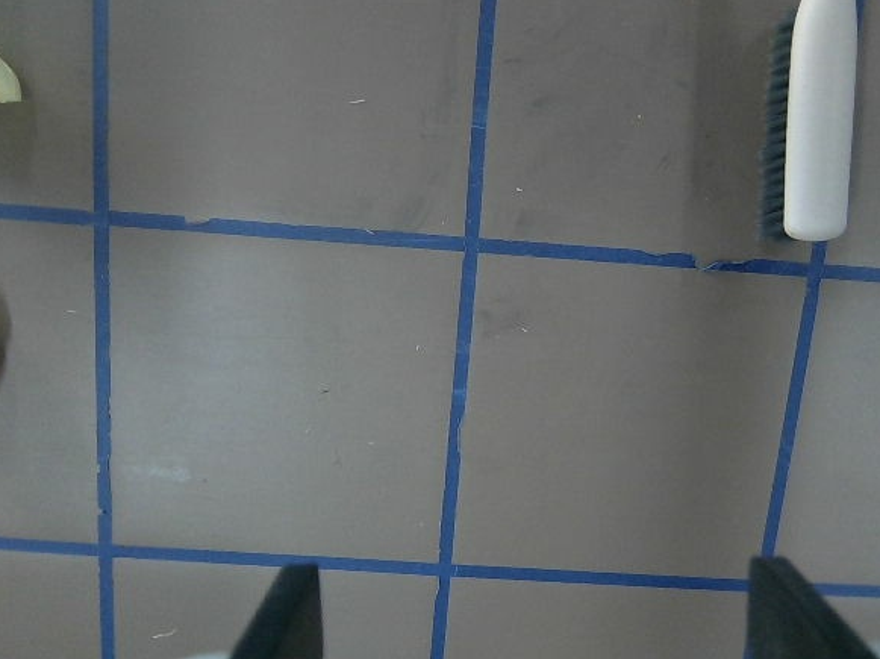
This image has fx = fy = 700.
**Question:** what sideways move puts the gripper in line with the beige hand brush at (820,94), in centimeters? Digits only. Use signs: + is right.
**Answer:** 18.4

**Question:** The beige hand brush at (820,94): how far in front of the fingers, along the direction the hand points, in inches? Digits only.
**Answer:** 10.5

